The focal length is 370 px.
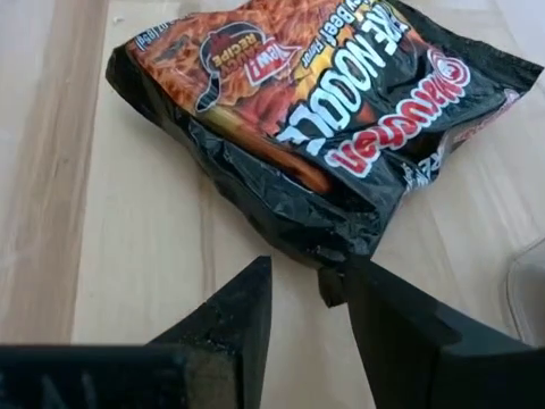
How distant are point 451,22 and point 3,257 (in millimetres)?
259

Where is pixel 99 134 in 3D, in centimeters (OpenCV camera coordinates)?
(-6.9, -2.8, 14.6)

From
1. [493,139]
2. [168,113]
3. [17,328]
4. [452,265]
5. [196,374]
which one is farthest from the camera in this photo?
[493,139]

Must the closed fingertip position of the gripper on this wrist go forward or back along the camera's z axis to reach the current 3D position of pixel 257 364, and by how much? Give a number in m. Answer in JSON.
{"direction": "back", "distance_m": 0.033}

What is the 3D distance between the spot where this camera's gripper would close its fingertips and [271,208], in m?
0.021

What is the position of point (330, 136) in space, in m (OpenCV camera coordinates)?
(0.019, -0.022, 0.122)

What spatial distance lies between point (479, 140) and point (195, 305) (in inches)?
6.23

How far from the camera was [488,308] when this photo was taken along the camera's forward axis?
142 millimetres

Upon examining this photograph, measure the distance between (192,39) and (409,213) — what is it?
0.362ft

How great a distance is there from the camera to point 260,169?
119 millimetres

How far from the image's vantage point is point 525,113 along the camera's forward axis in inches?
7.86

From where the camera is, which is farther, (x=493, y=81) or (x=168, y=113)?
(x=493, y=81)

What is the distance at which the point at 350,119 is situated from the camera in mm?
126

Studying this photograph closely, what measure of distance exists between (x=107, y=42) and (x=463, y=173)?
17.7cm

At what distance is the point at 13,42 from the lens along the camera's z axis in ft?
0.522

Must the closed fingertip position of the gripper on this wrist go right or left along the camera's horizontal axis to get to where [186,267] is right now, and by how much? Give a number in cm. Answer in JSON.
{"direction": "left", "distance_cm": 3.9}

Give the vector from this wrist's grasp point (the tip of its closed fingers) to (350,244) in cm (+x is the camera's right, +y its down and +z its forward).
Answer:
(1.4, -0.6, 0.6)

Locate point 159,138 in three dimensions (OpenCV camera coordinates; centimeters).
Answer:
(-4.5, -2.7, 14.8)

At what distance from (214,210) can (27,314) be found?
64 millimetres

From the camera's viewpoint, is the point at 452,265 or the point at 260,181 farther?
the point at 452,265

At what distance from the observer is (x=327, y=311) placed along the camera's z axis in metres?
0.130

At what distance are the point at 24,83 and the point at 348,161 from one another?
13.6 centimetres

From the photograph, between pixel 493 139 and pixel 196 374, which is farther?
pixel 493 139

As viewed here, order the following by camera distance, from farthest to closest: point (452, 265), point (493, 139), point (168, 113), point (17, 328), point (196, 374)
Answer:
point (493, 139) > point (452, 265) > point (168, 113) > point (17, 328) > point (196, 374)

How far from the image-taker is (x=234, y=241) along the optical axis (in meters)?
0.130

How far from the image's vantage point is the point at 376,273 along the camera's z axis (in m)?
0.090

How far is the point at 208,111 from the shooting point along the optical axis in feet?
0.397
